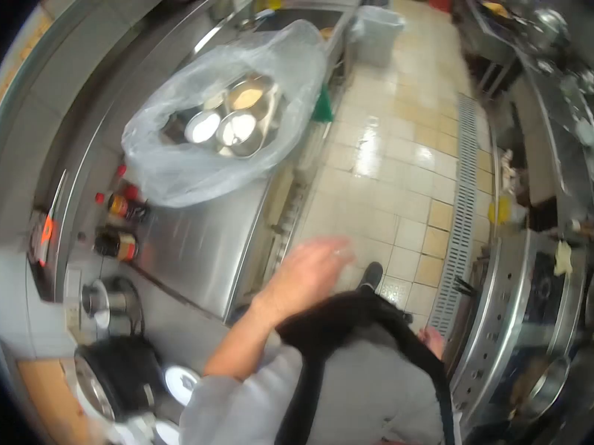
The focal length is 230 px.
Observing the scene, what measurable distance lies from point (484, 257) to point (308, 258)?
5.433 feet

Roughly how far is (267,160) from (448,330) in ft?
5.095

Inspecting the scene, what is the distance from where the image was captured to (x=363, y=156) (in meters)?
1.533

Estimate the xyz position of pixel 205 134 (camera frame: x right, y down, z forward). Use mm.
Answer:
(-284, -266, 619)

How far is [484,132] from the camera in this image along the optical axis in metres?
1.342

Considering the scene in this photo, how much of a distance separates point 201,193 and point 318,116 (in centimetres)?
88.4

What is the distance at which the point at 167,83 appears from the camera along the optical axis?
0.442 meters

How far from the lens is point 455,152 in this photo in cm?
140.0

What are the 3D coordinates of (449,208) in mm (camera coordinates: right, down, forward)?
(1100, -96, 1387)

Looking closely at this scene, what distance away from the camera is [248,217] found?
0.783m

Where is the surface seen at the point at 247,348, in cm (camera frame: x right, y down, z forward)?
(-8.1, 19.8, 31.5)

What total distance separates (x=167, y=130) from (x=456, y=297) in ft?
5.921

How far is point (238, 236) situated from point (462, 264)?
149.6 cm

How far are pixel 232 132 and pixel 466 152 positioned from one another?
176.2cm

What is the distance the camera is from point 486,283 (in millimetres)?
778

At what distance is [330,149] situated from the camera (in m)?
1.561

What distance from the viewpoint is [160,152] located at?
1.714ft

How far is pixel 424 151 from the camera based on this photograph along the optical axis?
57.19 inches
